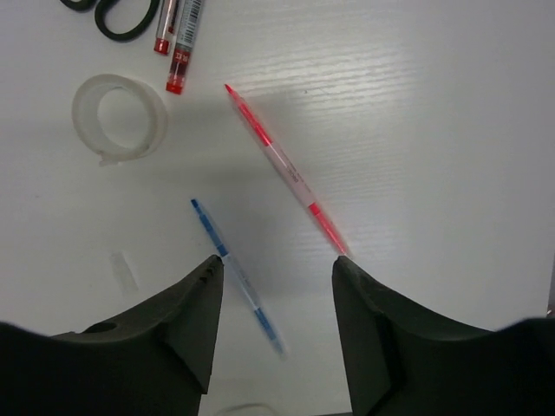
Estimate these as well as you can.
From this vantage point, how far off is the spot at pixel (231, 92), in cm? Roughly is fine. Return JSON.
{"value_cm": 21}
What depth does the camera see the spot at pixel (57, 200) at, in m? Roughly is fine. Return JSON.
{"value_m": 0.23}
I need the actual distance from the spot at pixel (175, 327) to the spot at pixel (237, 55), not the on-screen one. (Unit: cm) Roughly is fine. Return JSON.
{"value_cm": 17}
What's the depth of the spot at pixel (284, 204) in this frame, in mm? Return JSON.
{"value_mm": 233}
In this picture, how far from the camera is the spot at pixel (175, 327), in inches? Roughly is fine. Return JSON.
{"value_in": 3}
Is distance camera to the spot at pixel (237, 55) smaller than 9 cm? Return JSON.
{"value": false}
